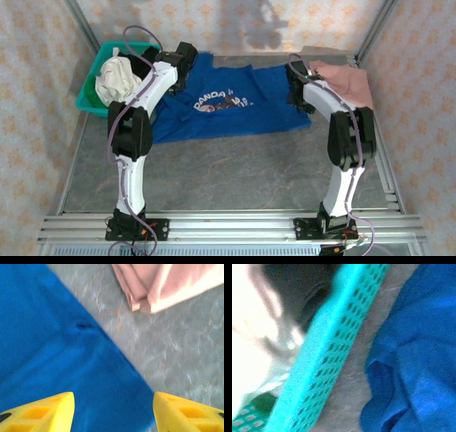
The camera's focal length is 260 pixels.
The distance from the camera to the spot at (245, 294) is 14 cm.
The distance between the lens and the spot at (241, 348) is 15 cm.
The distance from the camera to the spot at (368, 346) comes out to 24 cm.
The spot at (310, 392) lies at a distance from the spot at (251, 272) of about 9 cm.
